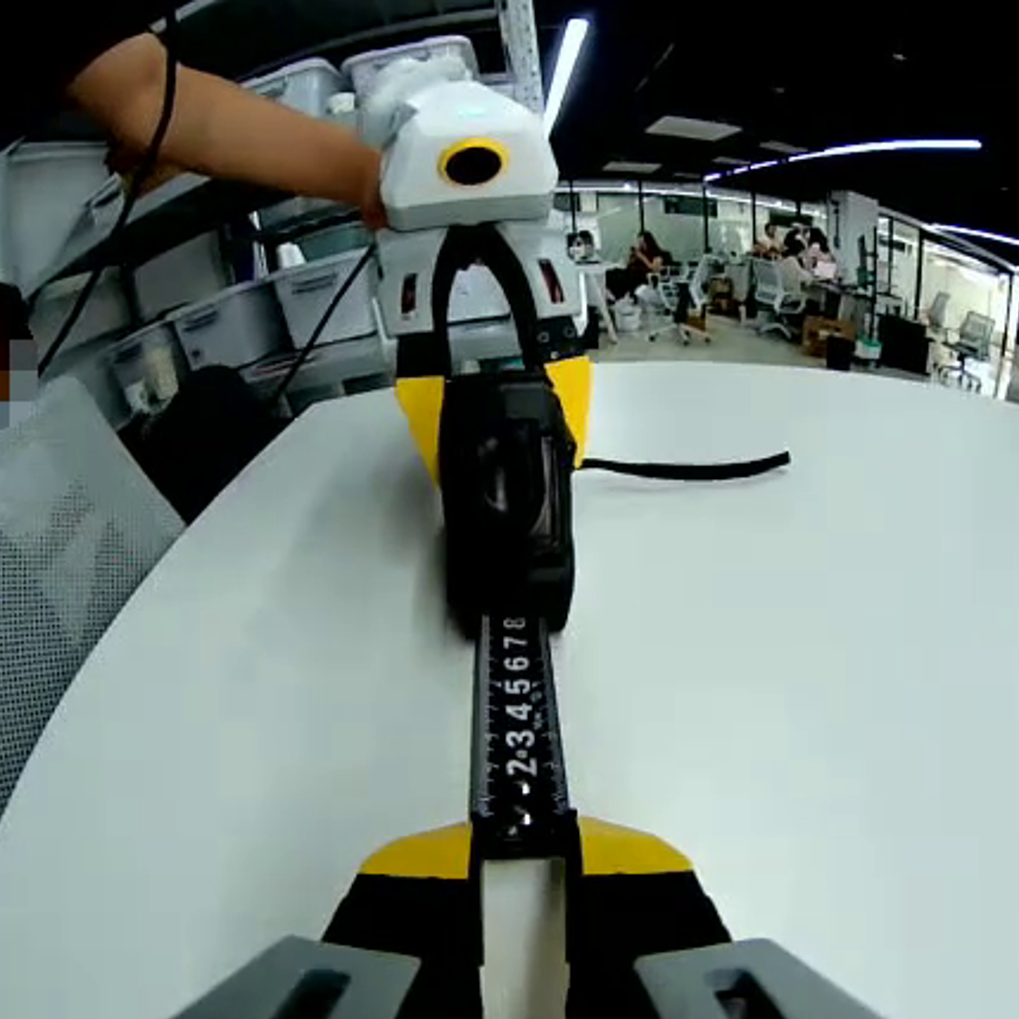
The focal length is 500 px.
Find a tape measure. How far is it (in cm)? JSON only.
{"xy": [519, 794], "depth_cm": 12.5}
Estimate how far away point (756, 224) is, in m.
4.401
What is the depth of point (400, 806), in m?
0.135
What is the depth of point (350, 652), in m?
0.189
